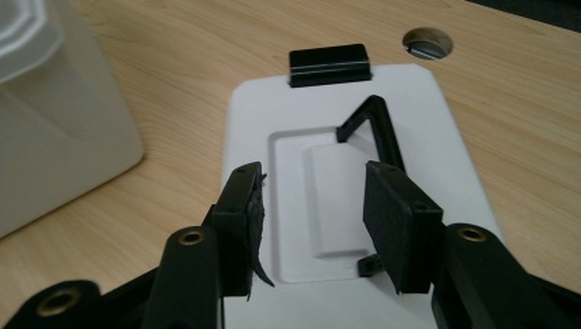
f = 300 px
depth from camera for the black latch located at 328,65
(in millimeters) around 244 millimeters
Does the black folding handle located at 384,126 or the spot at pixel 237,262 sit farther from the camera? the black folding handle located at 384,126
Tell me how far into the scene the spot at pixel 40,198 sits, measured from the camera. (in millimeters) around 219 millimeters
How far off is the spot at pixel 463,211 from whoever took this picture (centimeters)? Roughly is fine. around 19 centimeters
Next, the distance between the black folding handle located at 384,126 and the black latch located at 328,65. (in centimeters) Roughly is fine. around 9 centimeters
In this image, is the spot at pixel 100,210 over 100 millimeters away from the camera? yes
